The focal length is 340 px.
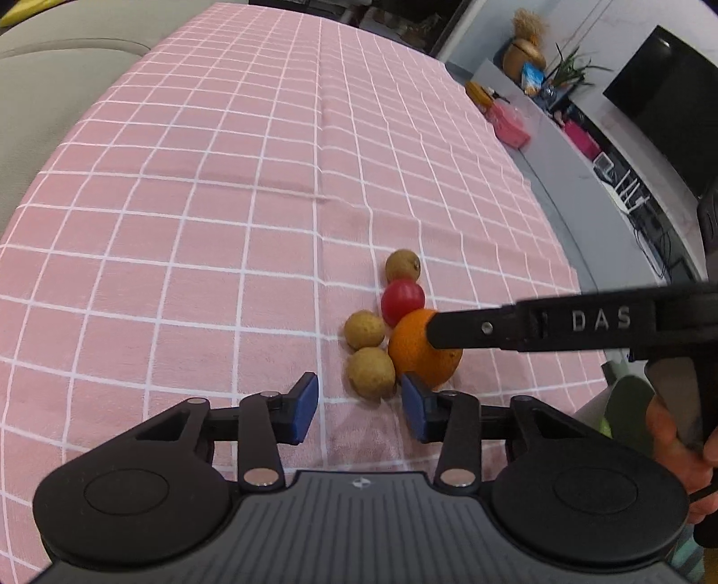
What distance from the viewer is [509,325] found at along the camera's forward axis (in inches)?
4.57

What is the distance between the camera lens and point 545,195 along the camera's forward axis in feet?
5.100

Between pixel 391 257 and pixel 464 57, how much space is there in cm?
294.2

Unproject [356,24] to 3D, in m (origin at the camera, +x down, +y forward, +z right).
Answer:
(-1.798, 1.628, -0.014)

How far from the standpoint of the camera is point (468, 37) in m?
2.013

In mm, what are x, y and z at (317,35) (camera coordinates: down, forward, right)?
(-524, 505, -82)

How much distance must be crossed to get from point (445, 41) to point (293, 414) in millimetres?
3103

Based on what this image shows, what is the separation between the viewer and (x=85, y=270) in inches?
6.17

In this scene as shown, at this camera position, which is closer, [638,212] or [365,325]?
[365,325]

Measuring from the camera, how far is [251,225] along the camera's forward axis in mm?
220

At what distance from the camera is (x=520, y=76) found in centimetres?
174.7

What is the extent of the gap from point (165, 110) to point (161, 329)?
0.776 feet

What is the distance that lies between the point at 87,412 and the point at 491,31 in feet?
10.265

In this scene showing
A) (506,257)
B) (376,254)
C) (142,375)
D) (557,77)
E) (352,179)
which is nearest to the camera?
(142,375)

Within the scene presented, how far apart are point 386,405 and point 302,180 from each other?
18.8cm

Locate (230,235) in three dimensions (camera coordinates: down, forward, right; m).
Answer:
(-0.044, 0.210, -0.086)

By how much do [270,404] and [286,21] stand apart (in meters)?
0.766

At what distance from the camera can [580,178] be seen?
1375 mm

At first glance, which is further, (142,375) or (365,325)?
(365,325)

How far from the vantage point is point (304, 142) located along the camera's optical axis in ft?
0.955

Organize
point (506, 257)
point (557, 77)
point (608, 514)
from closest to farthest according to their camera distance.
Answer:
point (608, 514) → point (506, 257) → point (557, 77)

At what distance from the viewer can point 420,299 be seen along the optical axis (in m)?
0.214

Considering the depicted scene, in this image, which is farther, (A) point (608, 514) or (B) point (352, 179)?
(B) point (352, 179)
